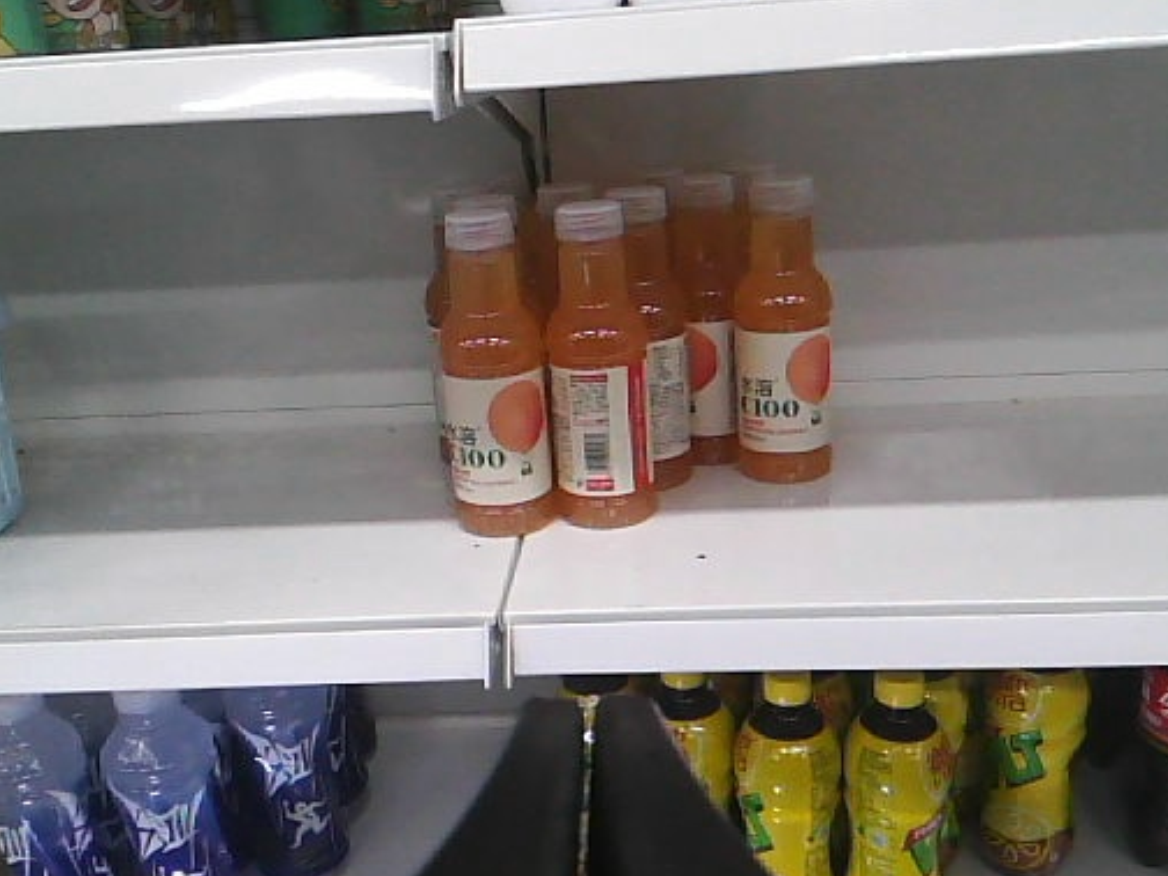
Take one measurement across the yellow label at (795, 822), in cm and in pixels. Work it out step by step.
True size ≈ 5.4 cm
Opposite edges: (745, 821), (830, 823)
Size in the image = √((830 - 745)² + (823 - 821)²) = 85 px
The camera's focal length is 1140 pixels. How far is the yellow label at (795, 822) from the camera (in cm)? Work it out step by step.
Depth = focal length × true size / size in the image = 1140 × 5.4 / 85 = 72.4 cm
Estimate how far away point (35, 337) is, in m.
0.936
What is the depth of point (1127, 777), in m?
0.855
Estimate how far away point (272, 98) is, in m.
0.508
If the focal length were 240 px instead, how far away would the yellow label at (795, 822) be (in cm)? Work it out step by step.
Depth = focal length × true size / size in the image = 240 × 5.4 / 85 = 15.2 cm
